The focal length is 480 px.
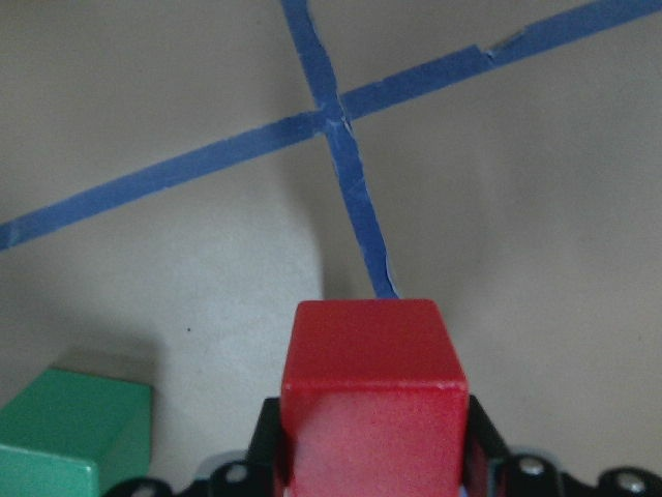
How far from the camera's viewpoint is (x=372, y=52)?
0.166m

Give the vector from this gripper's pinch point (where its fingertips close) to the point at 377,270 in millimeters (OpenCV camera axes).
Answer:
(6, -49, 32)

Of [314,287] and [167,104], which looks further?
[314,287]

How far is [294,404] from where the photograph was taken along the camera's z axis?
0.423 feet

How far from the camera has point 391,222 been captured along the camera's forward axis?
0.186 meters

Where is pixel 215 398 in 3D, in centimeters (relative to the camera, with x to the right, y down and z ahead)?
(-5.2, 6.7, 21.4)

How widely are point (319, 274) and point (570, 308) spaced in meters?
0.102

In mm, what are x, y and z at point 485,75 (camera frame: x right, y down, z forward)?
(53, -60, 167)

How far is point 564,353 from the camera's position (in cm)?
20.1

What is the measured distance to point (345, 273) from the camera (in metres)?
0.193

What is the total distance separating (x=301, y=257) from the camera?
0.630ft

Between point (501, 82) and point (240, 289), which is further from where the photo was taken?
point (240, 289)

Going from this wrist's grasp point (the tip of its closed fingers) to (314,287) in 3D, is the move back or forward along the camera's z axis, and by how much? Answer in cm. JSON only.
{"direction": "forward", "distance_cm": 3.6}

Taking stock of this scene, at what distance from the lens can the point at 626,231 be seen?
0.182m

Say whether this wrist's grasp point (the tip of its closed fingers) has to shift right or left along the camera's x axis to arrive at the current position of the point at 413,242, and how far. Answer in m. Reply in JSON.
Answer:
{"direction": "right", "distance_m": 0.020}

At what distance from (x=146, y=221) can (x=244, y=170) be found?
45mm

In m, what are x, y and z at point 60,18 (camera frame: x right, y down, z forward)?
(-0.095, -0.081, 0.167)

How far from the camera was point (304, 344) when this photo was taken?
5.76 inches

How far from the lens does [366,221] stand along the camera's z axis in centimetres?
18.6

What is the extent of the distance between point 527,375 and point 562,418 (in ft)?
0.092

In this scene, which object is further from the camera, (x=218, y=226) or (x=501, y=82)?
(x=218, y=226)

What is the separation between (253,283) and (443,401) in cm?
9.6

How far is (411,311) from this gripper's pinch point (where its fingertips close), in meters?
0.039

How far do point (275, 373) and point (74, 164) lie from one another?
0.383ft

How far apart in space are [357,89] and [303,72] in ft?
0.065
